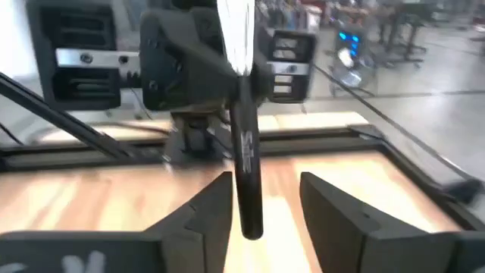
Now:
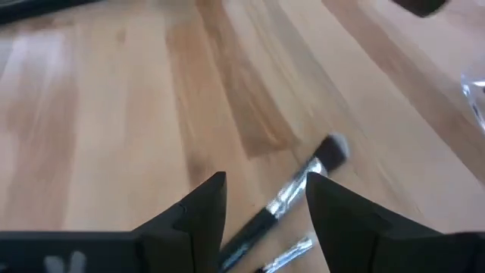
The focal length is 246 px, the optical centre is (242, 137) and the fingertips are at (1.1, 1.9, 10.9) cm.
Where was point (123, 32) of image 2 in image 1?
[142, 197]
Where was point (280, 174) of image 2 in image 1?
out of view
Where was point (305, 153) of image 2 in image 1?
out of view
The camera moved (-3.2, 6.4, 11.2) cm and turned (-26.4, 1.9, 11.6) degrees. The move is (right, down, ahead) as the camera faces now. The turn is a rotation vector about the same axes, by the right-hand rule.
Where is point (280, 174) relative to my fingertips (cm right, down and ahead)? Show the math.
In image 1: out of view, so can't triangulate
Depth ≈ 16.2 cm
Right of the camera = (x - centre x) · depth / focal length = (280 - 242) · 16.2 / 246 = 2.5 cm
Down from the camera = (y - centre y) · depth / focal length = (174 - 137) · 16.2 / 246 = 2.4 cm
From the fingertips = (right, down, depth) - fingertips = (2.5, 2.4, 16.2) - (1.1, 1.9, 10.9) = (1.4, 0.5, 5.3) cm
Between the fingers? no
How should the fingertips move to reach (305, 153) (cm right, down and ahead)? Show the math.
In image 1: out of view, so can't triangulate
Depth ≈ 16.8 cm
Right of the camera = (x - centre x) · depth / focal length = (305 - 242) · 16.8 / 246 = 4.3 cm
Down from the camera = (y - centre y) · depth / focal length = (153 - 137) · 16.8 / 246 = 1.1 cm
From the fingertips = (right, down, depth) - fingertips = (4.3, 1.1, 16.8) - (1.1, 1.9, 10.9) = (3.2, -0.8, 5.9) cm
Between the fingers? no
